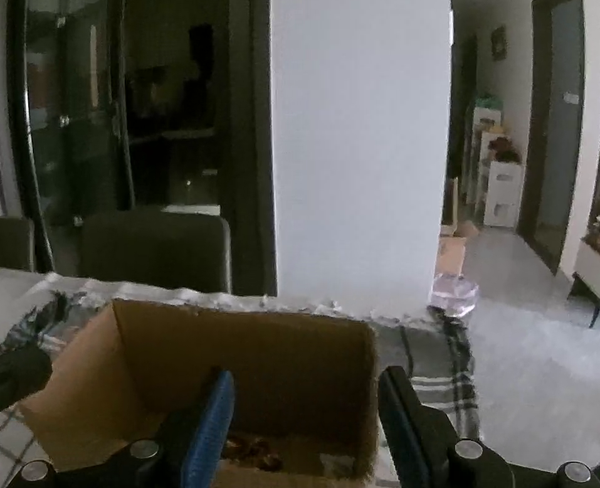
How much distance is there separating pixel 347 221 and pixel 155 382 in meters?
1.082

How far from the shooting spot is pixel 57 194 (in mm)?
1708

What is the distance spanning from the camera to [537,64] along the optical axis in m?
2.504

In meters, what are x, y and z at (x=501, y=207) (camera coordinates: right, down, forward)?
(1.793, -0.345, 3.111)

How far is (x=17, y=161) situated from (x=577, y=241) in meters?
3.300

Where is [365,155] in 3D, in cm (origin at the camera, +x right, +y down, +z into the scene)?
(21.9, -29.7, 126.5)

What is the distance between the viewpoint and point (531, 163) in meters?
2.806

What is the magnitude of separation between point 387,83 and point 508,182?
7.925 ft

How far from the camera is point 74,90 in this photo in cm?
147.8

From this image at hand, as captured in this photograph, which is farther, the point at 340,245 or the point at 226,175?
the point at 226,175

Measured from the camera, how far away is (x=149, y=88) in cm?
146.7

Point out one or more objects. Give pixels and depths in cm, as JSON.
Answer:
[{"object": "white pillar", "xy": [355, 88], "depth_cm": 119.0}]

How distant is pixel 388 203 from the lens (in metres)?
1.311

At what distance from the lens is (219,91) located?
1472 mm

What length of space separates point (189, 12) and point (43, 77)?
2.696ft

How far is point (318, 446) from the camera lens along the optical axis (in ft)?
1.091

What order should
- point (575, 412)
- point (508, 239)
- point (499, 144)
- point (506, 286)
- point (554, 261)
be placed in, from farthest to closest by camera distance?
point (499, 144), point (508, 239), point (554, 261), point (506, 286), point (575, 412)

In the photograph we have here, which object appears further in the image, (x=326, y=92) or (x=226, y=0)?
(x=226, y=0)
